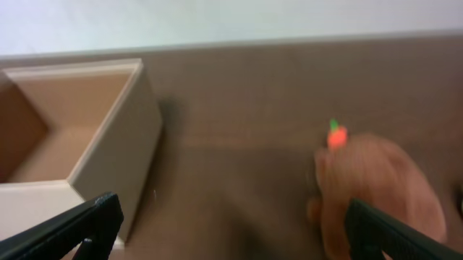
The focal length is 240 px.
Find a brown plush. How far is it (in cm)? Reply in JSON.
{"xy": [369, 172], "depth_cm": 18.5}
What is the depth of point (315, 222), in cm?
22.7
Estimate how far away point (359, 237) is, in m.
0.084
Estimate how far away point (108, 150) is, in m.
0.205
